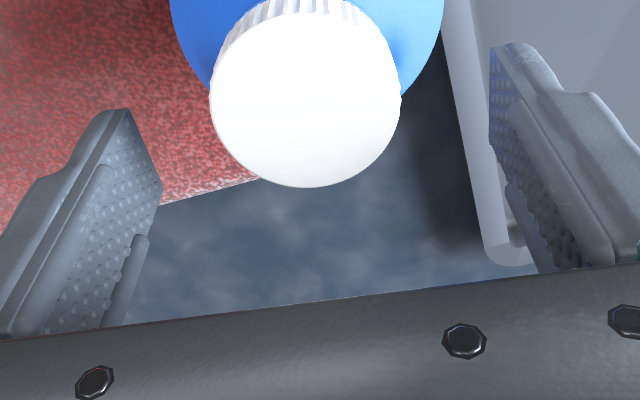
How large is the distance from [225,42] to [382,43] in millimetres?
34

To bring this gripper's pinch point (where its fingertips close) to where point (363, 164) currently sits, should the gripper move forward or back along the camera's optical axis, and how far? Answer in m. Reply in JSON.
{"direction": "back", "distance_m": 0.024}

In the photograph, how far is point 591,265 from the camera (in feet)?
0.297

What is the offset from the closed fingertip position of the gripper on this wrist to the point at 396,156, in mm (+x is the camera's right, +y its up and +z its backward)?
(55, 9, -232)

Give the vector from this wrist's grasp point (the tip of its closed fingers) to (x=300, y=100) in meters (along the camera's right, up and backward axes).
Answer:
(-0.002, 0.000, 0.033)

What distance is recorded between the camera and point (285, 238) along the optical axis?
0.425 meters

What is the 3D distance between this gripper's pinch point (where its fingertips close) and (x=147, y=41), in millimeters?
179

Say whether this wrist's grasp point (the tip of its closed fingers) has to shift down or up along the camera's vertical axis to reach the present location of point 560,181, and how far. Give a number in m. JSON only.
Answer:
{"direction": "down", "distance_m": 0.018}

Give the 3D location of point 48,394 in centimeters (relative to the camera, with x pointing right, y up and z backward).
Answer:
(-3.2, -2.3, -6.5)

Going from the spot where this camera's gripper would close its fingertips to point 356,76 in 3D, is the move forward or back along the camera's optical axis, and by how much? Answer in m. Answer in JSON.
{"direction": "back", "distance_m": 0.036}

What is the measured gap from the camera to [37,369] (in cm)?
6.8

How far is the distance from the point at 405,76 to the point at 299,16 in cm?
7.3

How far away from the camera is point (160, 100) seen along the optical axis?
1.028ft

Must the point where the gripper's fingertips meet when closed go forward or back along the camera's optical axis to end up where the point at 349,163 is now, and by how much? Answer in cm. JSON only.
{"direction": "back", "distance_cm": 2.4}

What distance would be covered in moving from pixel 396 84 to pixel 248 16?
0.117 feet

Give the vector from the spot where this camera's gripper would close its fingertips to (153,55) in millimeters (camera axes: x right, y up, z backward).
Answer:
(-88, 57, -146)

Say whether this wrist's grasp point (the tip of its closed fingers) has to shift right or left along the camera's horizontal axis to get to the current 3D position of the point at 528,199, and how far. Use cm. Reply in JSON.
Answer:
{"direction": "right", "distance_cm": 4.8}

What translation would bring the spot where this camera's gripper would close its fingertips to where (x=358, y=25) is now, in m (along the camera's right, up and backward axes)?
(0.010, 0.014, 0.041)

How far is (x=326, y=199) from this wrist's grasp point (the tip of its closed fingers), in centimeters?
25.3

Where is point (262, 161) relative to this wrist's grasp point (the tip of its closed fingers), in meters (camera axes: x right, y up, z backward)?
(-0.011, -0.012, 0.025)
